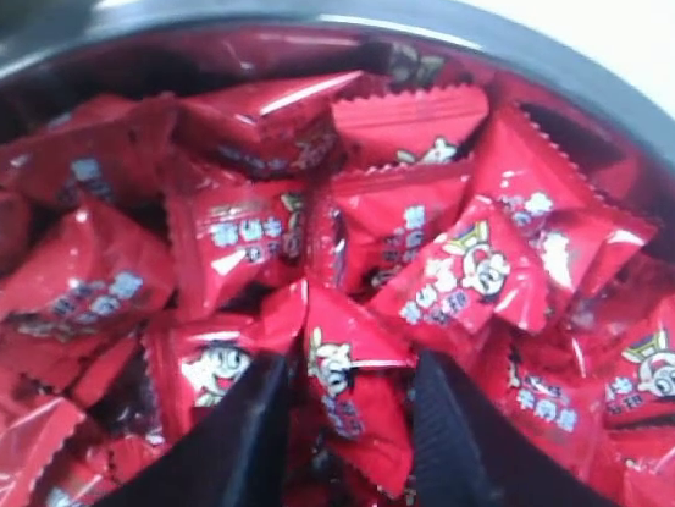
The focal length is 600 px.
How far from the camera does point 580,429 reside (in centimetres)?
13.1

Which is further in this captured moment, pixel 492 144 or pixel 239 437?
pixel 492 144

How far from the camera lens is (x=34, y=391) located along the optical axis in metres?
0.119

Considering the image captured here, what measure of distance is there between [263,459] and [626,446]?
3.65 inches

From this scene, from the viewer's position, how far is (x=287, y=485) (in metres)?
0.127

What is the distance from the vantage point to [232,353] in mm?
120

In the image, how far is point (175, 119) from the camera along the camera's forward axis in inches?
3.96

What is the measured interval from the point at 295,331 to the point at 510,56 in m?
0.066

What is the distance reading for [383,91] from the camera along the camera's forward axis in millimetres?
110

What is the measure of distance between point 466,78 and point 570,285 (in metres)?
0.051

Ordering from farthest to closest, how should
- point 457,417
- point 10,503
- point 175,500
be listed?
point 10,503, point 457,417, point 175,500

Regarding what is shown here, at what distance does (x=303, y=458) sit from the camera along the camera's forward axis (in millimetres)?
129

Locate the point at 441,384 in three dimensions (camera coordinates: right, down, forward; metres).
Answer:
(0.017, 0.022, 0.101)

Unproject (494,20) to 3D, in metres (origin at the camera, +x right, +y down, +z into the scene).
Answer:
(0.028, -0.042, 0.106)

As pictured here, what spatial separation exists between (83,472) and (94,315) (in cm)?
3.3

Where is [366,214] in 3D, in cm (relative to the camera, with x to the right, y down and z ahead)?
(0.6, -0.8, 11.7)

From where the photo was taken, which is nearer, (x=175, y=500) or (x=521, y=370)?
(x=175, y=500)

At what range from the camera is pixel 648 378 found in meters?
0.134

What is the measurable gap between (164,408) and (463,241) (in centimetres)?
6.6

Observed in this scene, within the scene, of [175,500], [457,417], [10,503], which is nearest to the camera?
[175,500]

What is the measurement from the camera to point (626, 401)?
137 millimetres

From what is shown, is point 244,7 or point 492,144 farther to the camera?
point 492,144
